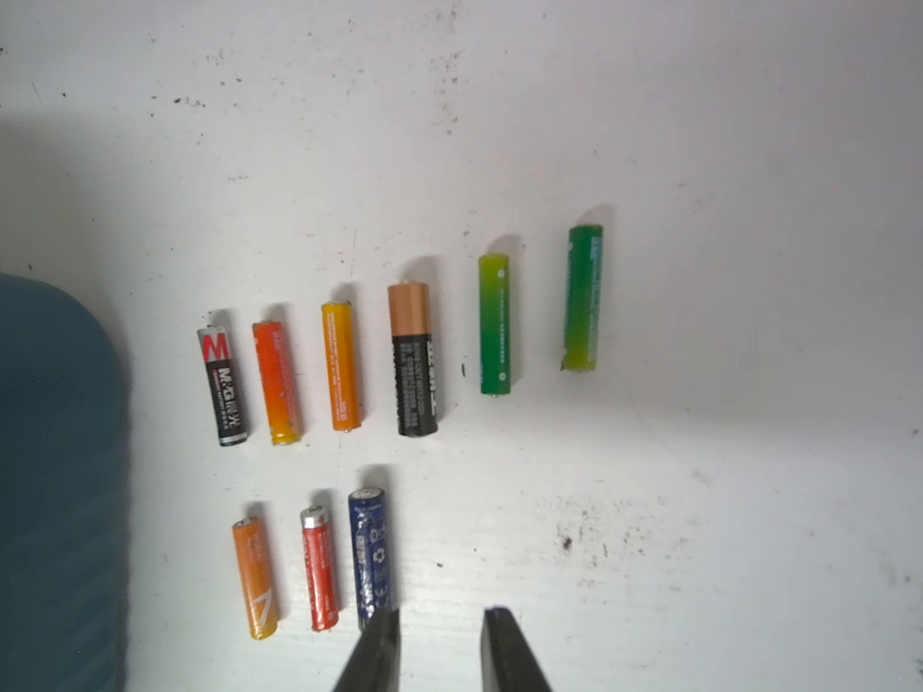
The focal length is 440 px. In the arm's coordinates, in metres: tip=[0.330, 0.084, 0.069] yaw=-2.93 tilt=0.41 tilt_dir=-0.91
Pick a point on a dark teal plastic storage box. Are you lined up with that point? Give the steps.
Dark teal plastic storage box: at (30, 468)
Going straight down, the gripper lands at: (462, 518)
Offset right in the image ≈ -0.122 m
Offset up in the image ≈ 0.024 m
Image right, in the arm's axes = (cos(yaw), sin(yaw)) = (cos(-2.93), sin(-2.93)) = (-0.978, -0.210)
Image up, in the arm's axes = (-sin(yaw), cos(yaw)) = (0.210, -0.978)
Move = offset right × image right + offset up × image up = -0.122 × (-0.978, -0.210) + 0.024 × (0.210, -0.978) = (0.124, 0.002) m
New position = tip + move = (0.330, 0.084) + (0.124, 0.002) = (0.454, 0.086) m
Length of the move = √(0.124² + 0.002²) = 0.124 m
Lined up (within 0.02 m)? 0.124 ≥ 0.02, so no
